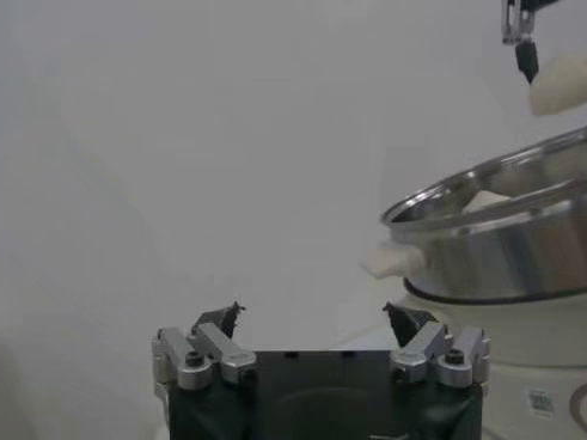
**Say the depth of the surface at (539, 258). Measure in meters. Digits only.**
0.252

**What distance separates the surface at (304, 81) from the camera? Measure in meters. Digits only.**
0.646

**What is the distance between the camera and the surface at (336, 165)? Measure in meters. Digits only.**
0.668

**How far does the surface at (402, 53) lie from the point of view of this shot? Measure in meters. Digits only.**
0.668

